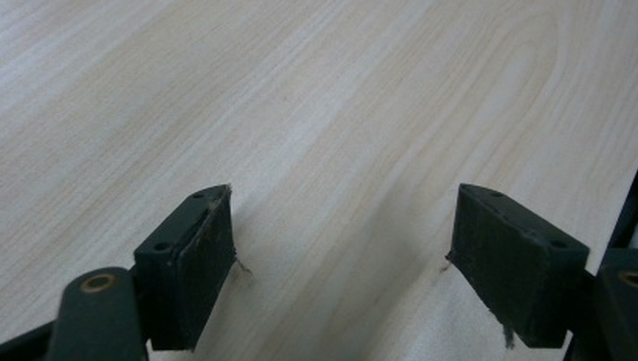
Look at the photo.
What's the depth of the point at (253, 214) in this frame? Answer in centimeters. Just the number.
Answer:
11.4
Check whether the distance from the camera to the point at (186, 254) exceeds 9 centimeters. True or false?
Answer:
False.
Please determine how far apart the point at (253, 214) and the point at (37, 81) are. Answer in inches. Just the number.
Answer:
3.6
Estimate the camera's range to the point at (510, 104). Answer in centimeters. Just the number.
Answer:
14.1
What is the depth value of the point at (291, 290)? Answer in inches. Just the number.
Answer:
4.2
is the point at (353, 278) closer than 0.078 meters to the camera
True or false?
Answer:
False.
